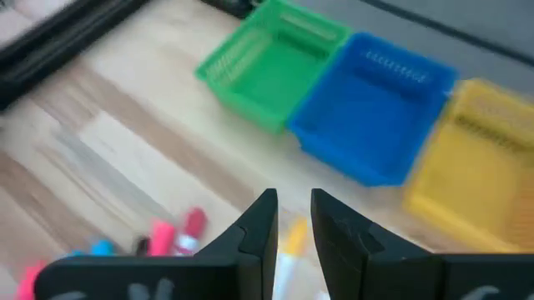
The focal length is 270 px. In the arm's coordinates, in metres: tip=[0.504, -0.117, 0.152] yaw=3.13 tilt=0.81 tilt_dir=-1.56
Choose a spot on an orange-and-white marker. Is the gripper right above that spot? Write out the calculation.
Orange-and-white marker: pixel (294, 246)
Going straight down, the gripper lands at: (282, 245)
Gap right in the image ≈ 0.011 m
Gap up in the image ≈ -0.001 m
Image right, in the arm's axes = (cos(yaw), sin(yaw)) = (cos(3.13), sin(3.13)) = (-1.000, 0.012)
Image up, in the arm's axes = (-sin(yaw), cos(yaw)) = (-0.012, -1.000)
Move = gap right * image right + gap up * image up = 0.011 * (-1.000, 0.012) + (-0.001) * (-0.012, -1.000) = (-0.011, 0.001) m
Target = tip + move = (0.504, -0.117) + (-0.011, 0.001) = (0.493, -0.116) m
Distance to move = sqrt((-0.011)^2 + 0.001^2) = 0.011 m
Lined up (within 0.02 m)? 0.011 < 0.02, so yes
